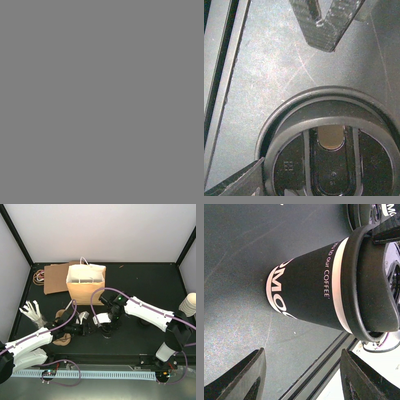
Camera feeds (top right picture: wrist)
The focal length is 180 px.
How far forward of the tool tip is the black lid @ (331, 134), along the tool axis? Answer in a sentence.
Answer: Counting only the direction the gripper points, the black lid @ (331, 134) is ahead of the jaw tips by 8 millimeters.
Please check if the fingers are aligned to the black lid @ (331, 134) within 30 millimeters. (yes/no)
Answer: Yes
